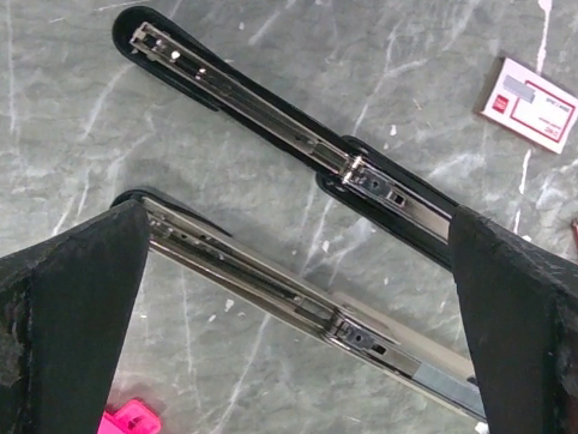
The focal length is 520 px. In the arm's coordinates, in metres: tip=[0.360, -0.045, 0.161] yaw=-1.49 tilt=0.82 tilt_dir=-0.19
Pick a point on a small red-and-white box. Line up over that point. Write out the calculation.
Small red-and-white box: at (529, 104)
Spot straight below the gripper: (232, 152)
Gap right in the image ≈ 0.187 m
Gap up in the image ≈ 0.030 m
Image right, in the arm's axes = (cos(yaw), sin(yaw)) = (cos(-1.49), sin(-1.49)) = (0.081, -0.997)
Image up, in the arm's axes = (-sin(yaw), cos(yaw)) = (0.997, 0.081)
Move = gap right * image right + gap up * image up = 0.187 * (0.081, -0.997) + 0.030 * (0.997, 0.081) = (0.045, -0.184) m
Goal = tip + move = (0.360, -0.045) + (0.045, -0.184) = (0.405, -0.229) m
Distance to move = sqrt(0.045^2 + (-0.184)^2) = 0.189 m
Lined up before the move (within 0.02 m)? 0.189 >= 0.02, so no
